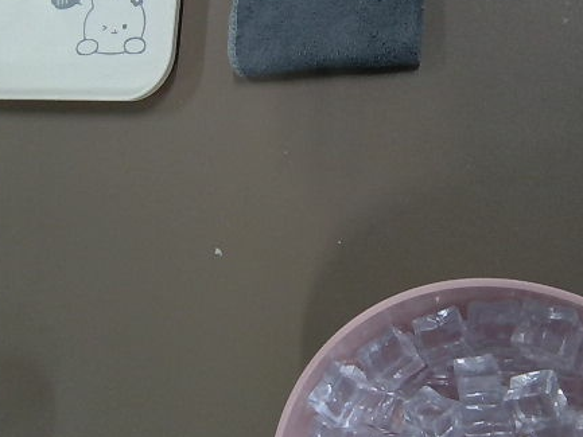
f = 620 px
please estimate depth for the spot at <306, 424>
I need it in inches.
Estimated at 11.7 inches.

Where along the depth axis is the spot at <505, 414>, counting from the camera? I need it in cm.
I'd estimate 29.7 centimetres.

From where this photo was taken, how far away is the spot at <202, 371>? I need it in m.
Roughly 0.414 metres from the viewpoint.

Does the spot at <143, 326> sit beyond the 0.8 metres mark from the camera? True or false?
False.

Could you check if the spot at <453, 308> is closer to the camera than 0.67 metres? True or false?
True.

